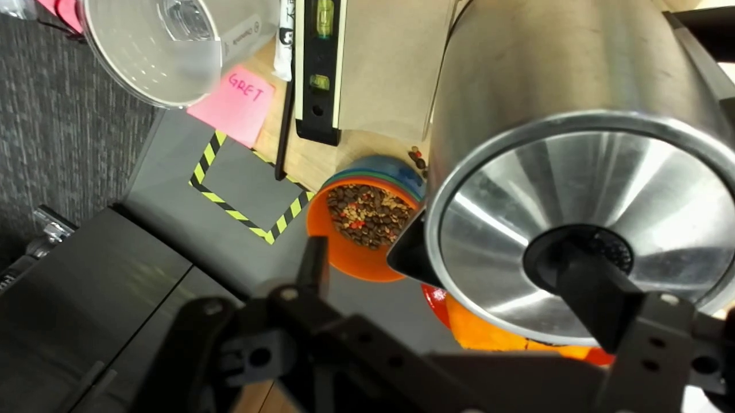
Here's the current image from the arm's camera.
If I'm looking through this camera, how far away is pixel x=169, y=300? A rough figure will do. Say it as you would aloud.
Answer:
Eighty-nine inches
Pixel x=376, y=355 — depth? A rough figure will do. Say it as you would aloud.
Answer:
Three inches
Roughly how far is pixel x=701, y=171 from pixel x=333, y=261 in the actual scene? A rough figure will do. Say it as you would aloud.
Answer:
Thirteen inches
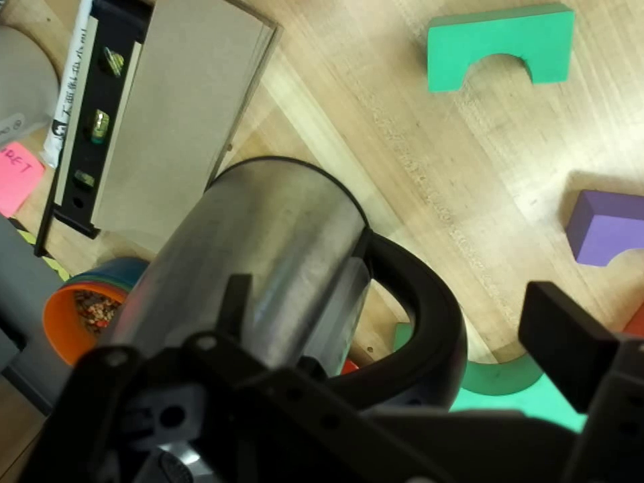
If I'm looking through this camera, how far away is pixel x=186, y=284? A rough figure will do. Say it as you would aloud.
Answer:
Eleven inches
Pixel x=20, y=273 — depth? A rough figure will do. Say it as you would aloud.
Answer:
Eighty-one inches
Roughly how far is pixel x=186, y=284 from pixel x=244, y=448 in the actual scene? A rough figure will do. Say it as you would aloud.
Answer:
Seven inches
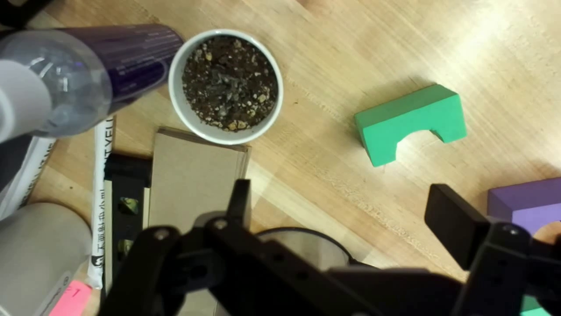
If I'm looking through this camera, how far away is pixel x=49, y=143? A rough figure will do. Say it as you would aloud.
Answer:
Twelve inches
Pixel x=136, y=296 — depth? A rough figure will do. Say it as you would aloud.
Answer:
Three inches
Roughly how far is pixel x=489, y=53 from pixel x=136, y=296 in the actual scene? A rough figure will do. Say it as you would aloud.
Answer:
Twelve inches
